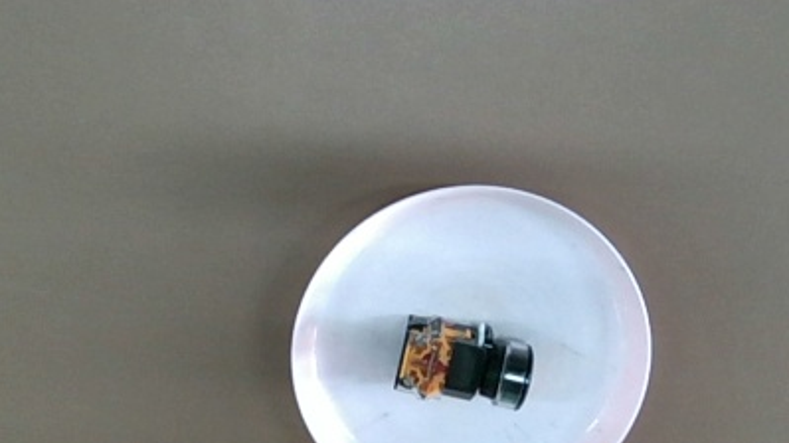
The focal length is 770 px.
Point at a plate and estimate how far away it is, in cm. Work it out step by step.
Location: (503, 258)
Endpoints: (291, 354), (649, 354)
Size in pixels = 649 - 291 = 358 px
Physical size ≈ 18.5 cm
Depth = focal length * physical size / size in pixels = 770 * 18.5 / 358 = 39.8 cm
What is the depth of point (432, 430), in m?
0.422
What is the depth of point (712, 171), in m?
0.382
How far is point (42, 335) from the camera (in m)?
0.404
